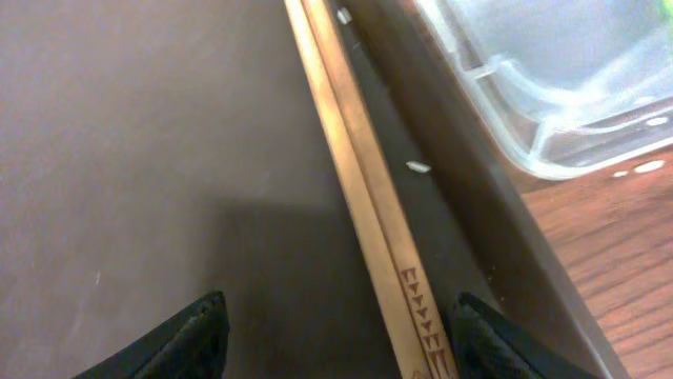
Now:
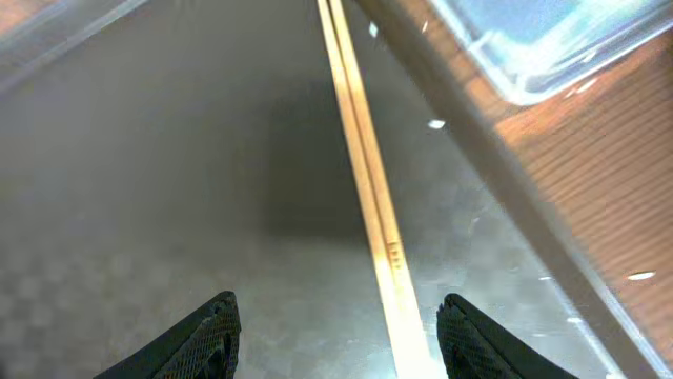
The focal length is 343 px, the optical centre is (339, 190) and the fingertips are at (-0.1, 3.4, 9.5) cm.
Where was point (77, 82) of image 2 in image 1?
out of view
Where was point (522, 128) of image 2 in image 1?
[541, 214]
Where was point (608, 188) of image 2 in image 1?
out of view
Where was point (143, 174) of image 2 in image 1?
out of view
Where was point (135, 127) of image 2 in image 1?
out of view
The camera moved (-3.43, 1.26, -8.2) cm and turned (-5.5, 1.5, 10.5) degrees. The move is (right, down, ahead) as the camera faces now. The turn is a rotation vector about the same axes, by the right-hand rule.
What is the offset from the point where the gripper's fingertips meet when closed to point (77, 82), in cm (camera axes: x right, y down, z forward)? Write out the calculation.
Match in image 1: out of view, so can't triangulate
Estimated depth ≈ 20.6 cm
Right of the camera ≈ -16.0 cm
Down from the camera ≈ -6.6 cm
Offset = (right, down, depth) - fingertips = (-16.0, -6.6, 20.6) - (-0.1, 3.4, 9.5) = (-15.9, -10.0, 11.1) cm
Would closing now pinch that exact spot? no
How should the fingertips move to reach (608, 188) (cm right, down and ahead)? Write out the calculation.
Match in image 1: out of view, so can't triangulate
Estimated depth ≈ 17.2 cm
Right of the camera ≈ 13.7 cm
Down from the camera ≈ -0.1 cm
Offset = (right, down, depth) - fingertips = (13.7, -0.1, 17.2) - (-0.1, 3.4, 9.5) = (13.8, -3.5, 7.7) cm
Would closing now pinch that exact spot? no
